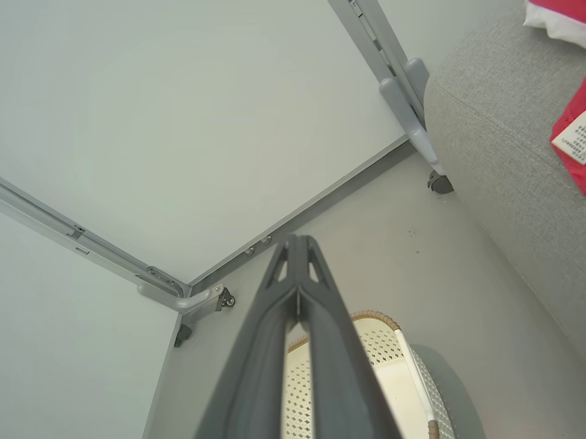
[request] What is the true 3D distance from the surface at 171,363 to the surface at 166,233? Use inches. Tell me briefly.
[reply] approx 19.8 inches
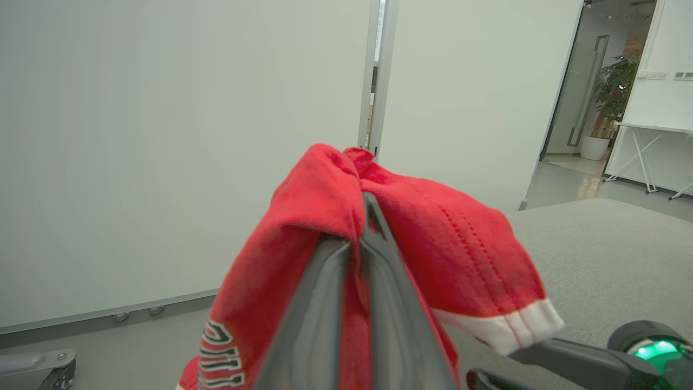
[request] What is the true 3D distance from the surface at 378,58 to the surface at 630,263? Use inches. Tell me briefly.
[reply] approx 31.9 inches
